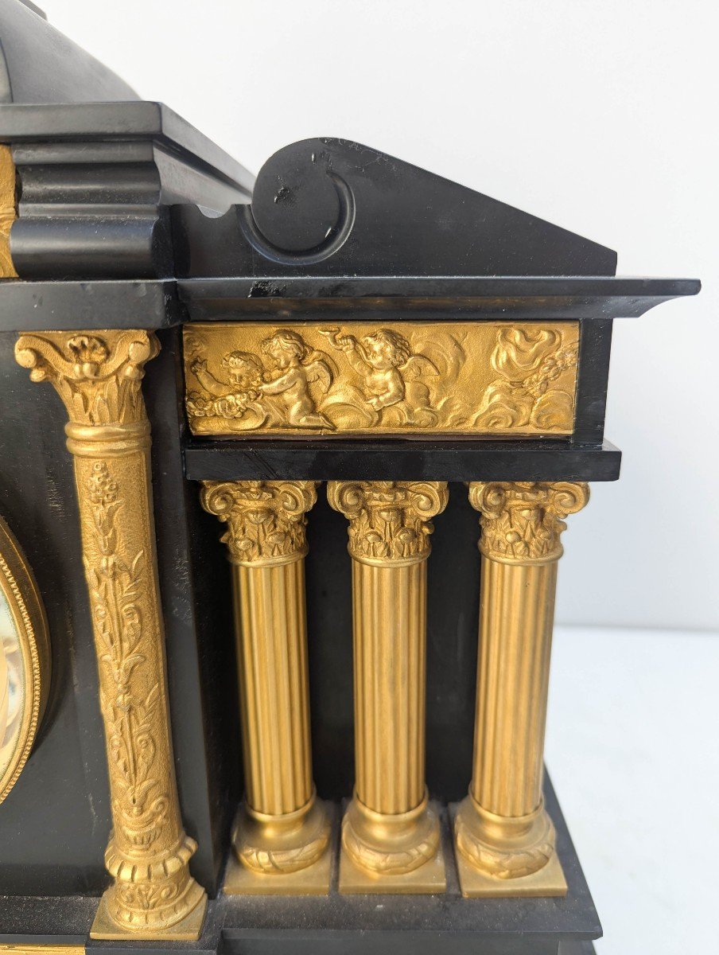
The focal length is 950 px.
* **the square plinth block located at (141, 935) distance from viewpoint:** 0.291m
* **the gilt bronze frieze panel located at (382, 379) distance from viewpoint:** 0.268m
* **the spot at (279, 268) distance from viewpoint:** 0.259m
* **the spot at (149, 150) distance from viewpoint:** 0.243m
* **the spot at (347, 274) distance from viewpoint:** 0.260m
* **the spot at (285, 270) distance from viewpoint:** 0.259m
